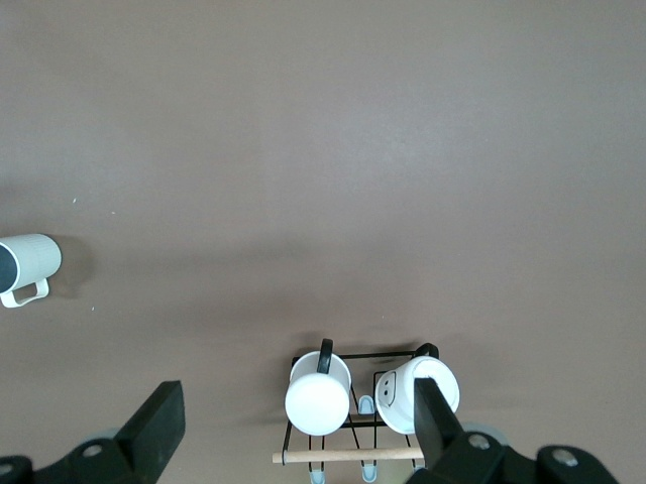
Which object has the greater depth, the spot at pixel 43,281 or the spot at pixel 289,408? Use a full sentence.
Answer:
Measured from the camera, the farther of the spot at pixel 43,281 and the spot at pixel 289,408 is the spot at pixel 43,281.
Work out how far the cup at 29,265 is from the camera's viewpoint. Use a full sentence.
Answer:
The cup at 29,265 is at a depth of 57.6 cm.
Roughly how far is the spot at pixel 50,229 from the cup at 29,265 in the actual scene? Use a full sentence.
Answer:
The straight-line distance between the spot at pixel 50,229 and the cup at 29,265 is 8.7 cm.
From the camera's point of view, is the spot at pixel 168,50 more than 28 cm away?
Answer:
Yes
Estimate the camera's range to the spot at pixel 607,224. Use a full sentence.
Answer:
Along the camera's viewing axis, the spot at pixel 607,224 is 61.9 cm out.
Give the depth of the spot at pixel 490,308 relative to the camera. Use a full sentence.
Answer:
From the viewpoint of this photo, the spot at pixel 490,308 is 64.2 cm away.
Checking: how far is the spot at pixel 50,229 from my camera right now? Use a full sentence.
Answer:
The distance from the camera to the spot at pixel 50,229 is 64.0 cm.
